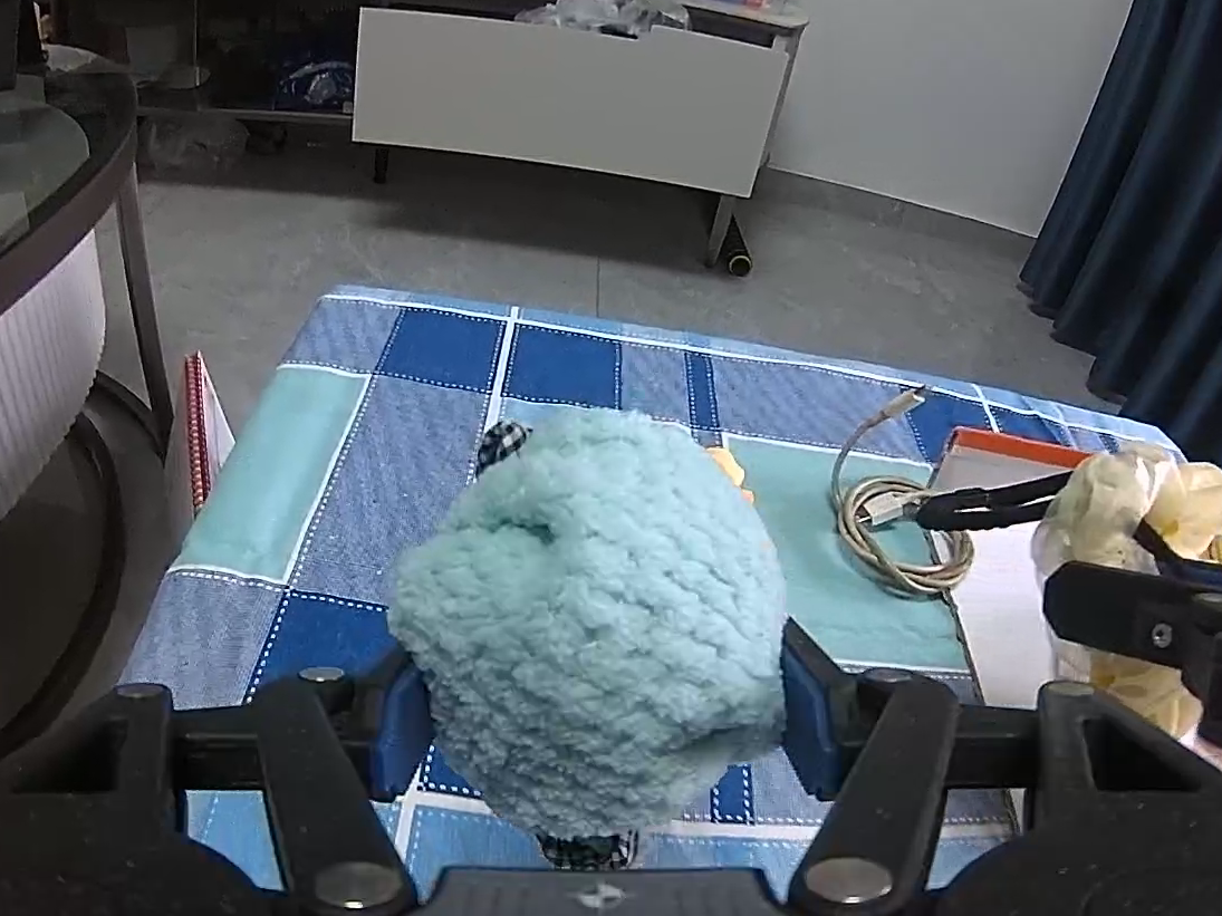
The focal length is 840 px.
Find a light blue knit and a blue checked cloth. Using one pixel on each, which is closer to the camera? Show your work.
Light blue knit: pixel (587, 618), depth: about 11.3 cm
Blue checked cloth: pixel (358, 446), depth: about 33.0 cm
Compare the depths: 11.3 < 33.0
Closer to the camera: light blue knit
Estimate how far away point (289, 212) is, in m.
1.204
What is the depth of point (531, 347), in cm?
40.4
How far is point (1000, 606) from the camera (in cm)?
32.2
